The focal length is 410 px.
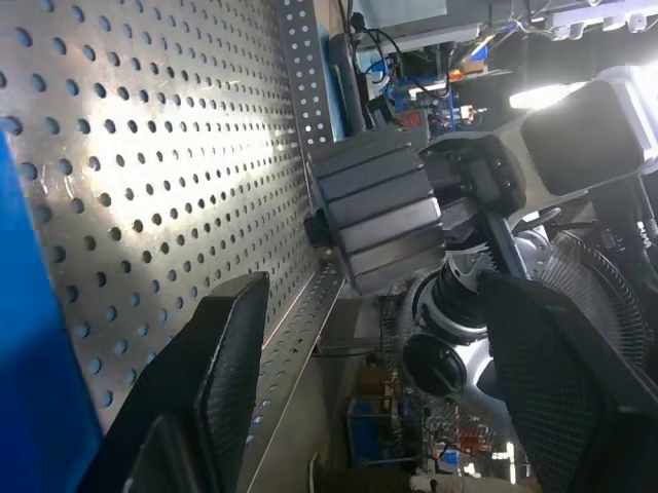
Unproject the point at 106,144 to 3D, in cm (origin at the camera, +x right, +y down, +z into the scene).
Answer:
(-9.6, -4.5, 17.1)

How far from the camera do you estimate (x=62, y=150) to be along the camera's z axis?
14.8 centimetres

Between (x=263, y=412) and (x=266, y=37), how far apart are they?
1.113 feet

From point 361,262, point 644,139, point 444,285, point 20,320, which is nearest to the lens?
point 20,320

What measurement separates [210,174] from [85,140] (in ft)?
0.325

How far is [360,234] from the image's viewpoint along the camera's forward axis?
129 mm

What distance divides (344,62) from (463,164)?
555 millimetres

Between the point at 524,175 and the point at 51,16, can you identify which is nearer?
the point at 51,16

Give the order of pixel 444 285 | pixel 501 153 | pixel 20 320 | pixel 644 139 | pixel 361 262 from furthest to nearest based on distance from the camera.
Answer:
pixel 444 285 > pixel 501 153 > pixel 644 139 > pixel 361 262 > pixel 20 320

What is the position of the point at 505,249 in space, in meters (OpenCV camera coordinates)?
(0.082, 0.000, 0.188)

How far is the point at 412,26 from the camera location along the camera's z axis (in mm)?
941

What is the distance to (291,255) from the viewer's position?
389 millimetres

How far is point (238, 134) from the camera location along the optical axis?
0.992ft

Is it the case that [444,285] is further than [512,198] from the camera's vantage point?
Yes

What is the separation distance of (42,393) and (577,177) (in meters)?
0.204

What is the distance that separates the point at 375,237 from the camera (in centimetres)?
13.0

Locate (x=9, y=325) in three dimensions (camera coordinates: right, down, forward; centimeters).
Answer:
(-5.7, 1.4, 7.1)

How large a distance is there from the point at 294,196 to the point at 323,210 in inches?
11.52

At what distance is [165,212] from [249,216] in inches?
4.10

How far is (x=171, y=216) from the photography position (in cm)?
21.1

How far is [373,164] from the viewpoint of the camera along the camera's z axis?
5.29 inches

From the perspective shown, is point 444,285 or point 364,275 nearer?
point 364,275

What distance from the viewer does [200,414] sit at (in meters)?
0.061
